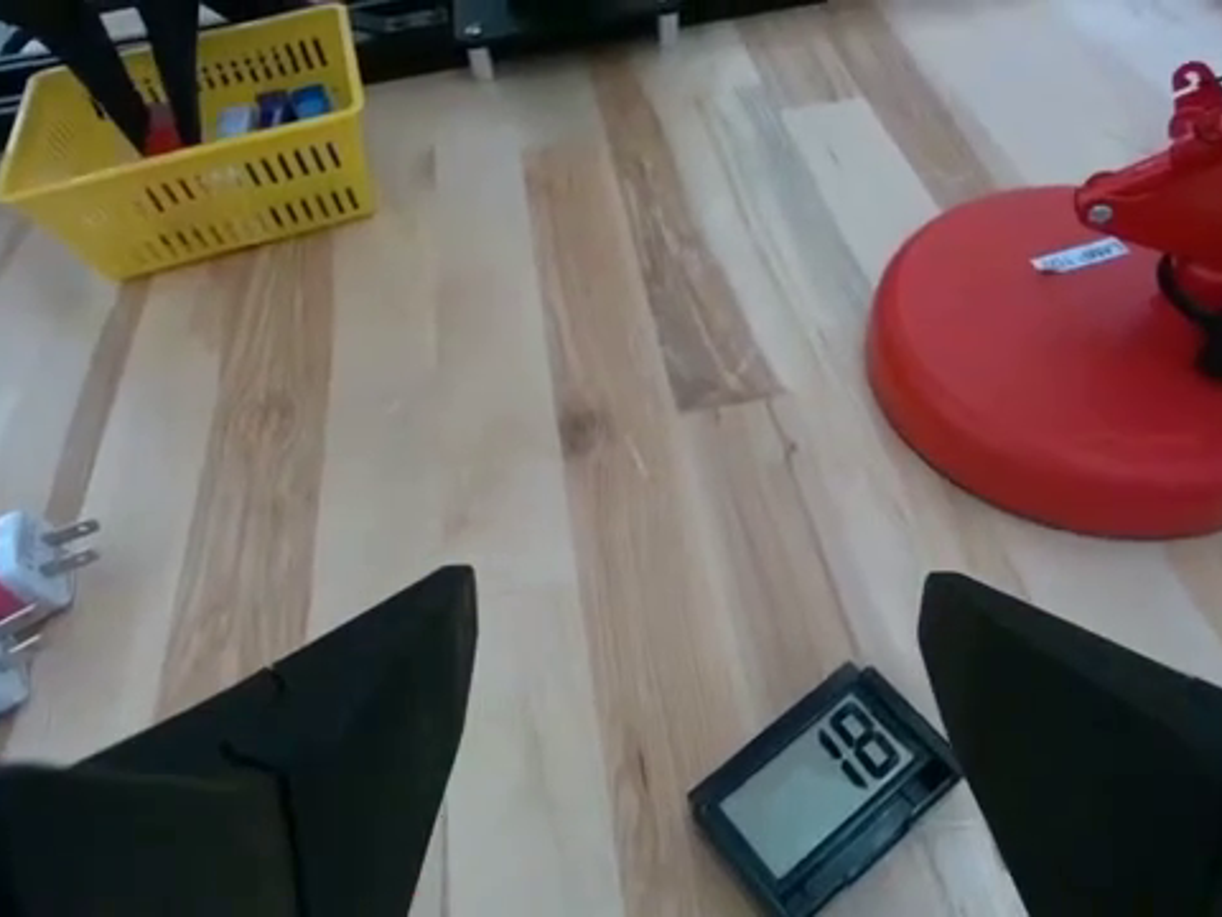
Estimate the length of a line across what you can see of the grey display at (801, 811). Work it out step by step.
True size ~ 6.0 cm
Edge pixels: (734, 868), (921, 713)
Size in pixels = sqrt((921 - 734)**2 + (868 - 713)**2) = 243 px
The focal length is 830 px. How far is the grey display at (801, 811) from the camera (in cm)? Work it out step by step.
Distance from the camera = focal length * true size / size in pixels = 830 * 6.0 / 243 = 20.5 cm
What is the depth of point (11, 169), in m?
0.343
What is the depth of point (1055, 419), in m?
0.248
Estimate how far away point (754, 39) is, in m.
0.460
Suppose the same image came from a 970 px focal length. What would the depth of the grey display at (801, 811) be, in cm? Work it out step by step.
Distance from the camera = focal length * true size / size in pixels = 970 * 6.0 / 243 = 24.0 cm
